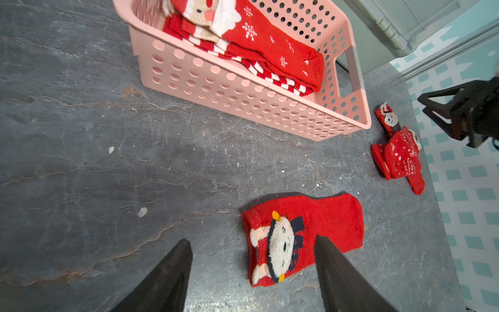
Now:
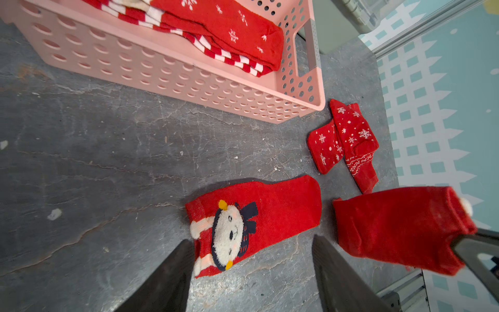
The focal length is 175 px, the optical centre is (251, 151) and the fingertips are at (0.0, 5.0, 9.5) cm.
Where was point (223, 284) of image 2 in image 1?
[273, 297]
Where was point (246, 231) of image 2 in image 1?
[296, 244]
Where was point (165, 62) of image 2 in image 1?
[241, 84]
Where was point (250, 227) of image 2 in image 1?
[298, 242]
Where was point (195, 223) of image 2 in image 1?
[254, 231]
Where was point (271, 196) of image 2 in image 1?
[316, 212]
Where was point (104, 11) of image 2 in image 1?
[186, 43]
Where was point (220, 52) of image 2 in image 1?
[270, 75]
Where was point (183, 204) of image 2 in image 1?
[240, 212]
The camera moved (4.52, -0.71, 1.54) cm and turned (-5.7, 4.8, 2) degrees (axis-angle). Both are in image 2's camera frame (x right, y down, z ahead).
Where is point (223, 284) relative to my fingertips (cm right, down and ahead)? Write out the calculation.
Same point in image 1: (273, 297)
Lens distortion: small
Without the rotation = (273, 297) rotated by (5.7, -4.8, -2) degrees = (262, 268)
Disparity in x = 262 − 223 = 39 px
Pixels from centre = 262 − 251 = 11 px
Depth = (focal length × move right − pixels from centre × move ahead) ÷ disparity = (175 × 4.52 − 11 × 1.54) ÷ 39 = (791 − 16.94) ÷ 39 = 774.06 ÷ 39 = 19.8 cm
Right of the camera ≈ -3.3 cm
Down from the camera ≈ 14.2 cm
Offset = (right, down, depth) − fingertips = (-3.3, 14.2, 19.8) − (0.0, 5.0, 9.5) = (-3.3, 9.2, 10.3) cm
Between the fingers? no
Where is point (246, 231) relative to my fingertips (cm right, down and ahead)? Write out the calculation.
Same point in image 1: (296, 244)
Lens distortion: small
Without the rotation = (296, 244) rotated by (5.7, -4.8, -2) degrees = (282, 220)
Disparity in x = 282 − 246 = 36 px
Pixels from centre = 282 − 251 = 31 px
Depth = (focal length × move right − pixels from centre × move ahead) ÷ disparity = (175 × 4.52 − 31 × 1.54) ÷ 36 = (791 − 47.74) ÷ 36 = 743.26 ÷ 36 = 20.6 cm
Right of the camera ≈ -0.6 cm
Down from the camera ≈ 8.8 cm
Offset = (right, down, depth) − fingertips = (-0.6, 8.8, 20.6) − (0.0, 5.0, 9.5) = (-0.6, 3.8, 11.1) cm
Between the fingers? no
